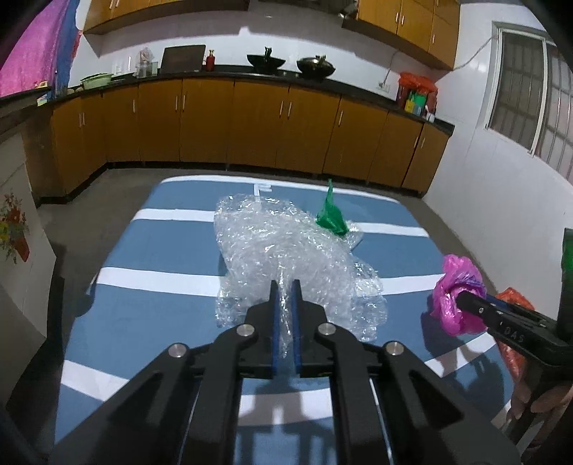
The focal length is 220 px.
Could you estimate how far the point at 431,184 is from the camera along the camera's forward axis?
1.848m

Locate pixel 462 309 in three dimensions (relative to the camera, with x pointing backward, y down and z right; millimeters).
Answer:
(-158, 75, 177)

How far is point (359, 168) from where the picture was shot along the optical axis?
171.8 centimetres

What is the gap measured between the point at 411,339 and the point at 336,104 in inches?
62.72

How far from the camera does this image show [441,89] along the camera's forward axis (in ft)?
4.858

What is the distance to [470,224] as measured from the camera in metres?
1.360

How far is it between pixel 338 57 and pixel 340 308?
7.409 feet

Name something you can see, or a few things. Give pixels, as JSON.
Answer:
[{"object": "barred window", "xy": [529, 96]}, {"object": "dark countertop", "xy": [250, 73]}]

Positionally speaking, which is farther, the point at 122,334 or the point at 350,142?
the point at 350,142

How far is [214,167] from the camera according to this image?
5.353ft

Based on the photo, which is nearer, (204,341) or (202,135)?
(204,341)

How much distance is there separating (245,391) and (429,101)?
252.8cm

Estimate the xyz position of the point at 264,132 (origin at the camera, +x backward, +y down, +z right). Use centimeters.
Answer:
(-147.2, -73.8, -15.4)

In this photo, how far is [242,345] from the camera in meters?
0.070

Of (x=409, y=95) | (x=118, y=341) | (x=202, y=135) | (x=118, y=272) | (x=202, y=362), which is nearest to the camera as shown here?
(x=202, y=362)

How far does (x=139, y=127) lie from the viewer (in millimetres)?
1275

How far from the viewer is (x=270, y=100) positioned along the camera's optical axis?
4.354 ft

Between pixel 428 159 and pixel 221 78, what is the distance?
1.888m
